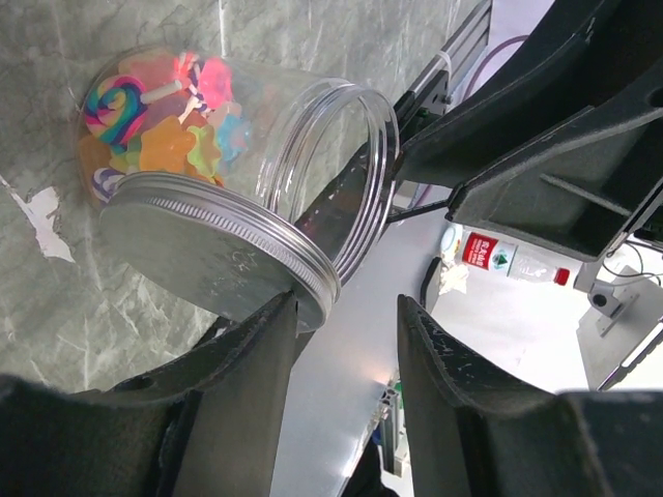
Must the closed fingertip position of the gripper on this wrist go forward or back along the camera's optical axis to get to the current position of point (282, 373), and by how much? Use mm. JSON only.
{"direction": "back", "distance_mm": 25}

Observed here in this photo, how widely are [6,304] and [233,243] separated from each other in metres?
0.102

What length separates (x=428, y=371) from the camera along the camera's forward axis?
82mm

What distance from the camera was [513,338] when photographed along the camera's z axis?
152.8cm

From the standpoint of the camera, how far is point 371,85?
0.371m

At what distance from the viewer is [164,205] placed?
5.15 inches

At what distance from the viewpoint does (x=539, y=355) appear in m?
1.529

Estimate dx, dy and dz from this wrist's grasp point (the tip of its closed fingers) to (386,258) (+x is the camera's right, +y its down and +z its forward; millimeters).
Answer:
(64, -6, 398)

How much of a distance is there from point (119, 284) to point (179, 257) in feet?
0.276

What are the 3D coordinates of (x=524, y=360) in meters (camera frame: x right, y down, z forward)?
(0.714, 0.415, 1.597)

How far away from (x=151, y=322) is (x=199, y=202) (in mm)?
133

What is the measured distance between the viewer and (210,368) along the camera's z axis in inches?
3.35

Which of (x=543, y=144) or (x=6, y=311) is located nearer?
(x=543, y=144)

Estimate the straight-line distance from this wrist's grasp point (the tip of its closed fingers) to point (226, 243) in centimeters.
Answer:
4.3

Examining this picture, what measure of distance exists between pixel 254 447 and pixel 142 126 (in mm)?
121

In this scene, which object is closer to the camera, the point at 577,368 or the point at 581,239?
the point at 581,239

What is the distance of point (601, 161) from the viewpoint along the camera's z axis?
0.159 m

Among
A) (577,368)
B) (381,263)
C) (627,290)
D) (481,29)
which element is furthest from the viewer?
(577,368)

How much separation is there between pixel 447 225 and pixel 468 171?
25.21 inches

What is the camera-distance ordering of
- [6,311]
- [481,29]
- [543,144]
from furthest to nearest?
[481,29], [6,311], [543,144]

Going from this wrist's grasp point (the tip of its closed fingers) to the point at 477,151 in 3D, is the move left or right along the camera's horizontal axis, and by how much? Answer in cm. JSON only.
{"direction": "right", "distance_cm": 5.3}

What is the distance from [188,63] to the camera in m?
0.179

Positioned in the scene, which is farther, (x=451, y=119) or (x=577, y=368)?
(x=577, y=368)

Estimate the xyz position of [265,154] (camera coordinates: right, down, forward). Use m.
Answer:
(-0.021, -0.030, 0.144)

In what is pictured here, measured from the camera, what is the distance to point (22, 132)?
0.158m

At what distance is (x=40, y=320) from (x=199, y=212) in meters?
0.103

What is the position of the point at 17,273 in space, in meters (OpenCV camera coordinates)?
(-0.115, 0.009, 0.172)
